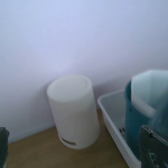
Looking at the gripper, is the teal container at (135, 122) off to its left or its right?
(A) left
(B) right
B
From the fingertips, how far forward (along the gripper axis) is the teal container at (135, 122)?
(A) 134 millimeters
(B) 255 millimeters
B
